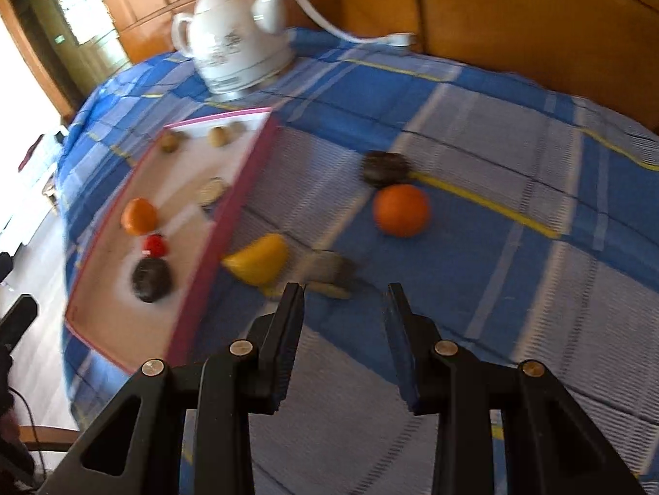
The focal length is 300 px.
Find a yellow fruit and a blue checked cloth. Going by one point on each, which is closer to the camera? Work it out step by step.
Yellow fruit: pixel (258, 263), depth ≈ 21.7 cm
Blue checked cloth: pixel (577, 245), depth ≈ 19.2 cm
Compare the depths: 19.2 < 21.7
Closer to the camera: blue checked cloth
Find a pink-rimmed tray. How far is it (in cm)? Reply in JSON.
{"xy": [131, 331], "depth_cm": 21.9}
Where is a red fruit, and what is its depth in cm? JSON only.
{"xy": [153, 248], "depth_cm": 24.7}
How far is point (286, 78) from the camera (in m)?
0.422
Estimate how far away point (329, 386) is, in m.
0.177
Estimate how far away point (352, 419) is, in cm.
16.0
